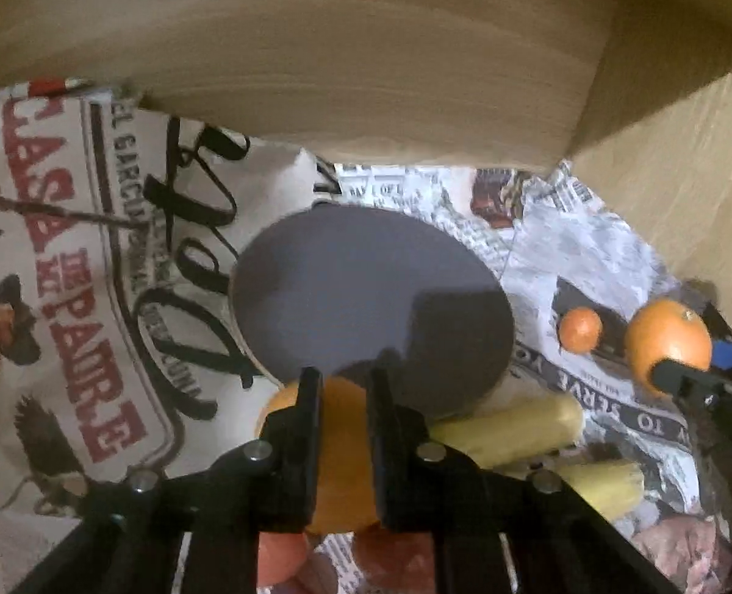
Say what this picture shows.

A black gripper is over an orange fruit beside a dark round plate, with more orange fruits, yellow cylindrical pieces and reddish round items on a surface covered in print.

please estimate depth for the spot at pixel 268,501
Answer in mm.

Approx. 70 millimetres

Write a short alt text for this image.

Gripper at an orange fruit next to a dark round plate on a printed covering.

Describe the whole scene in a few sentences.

A black two-fingered gripper reaches in from the bottom, with an orange fruit at its fingers and a dark round plate just beyond. Yellow cylindrical pieces and reddish round items lie near the gripper, and two more orange fruits sit to the right, the bigger one next to another black device. Everything rests on a covering printed with letters and newspaper-like text, with a light wood-grain surface along the top.

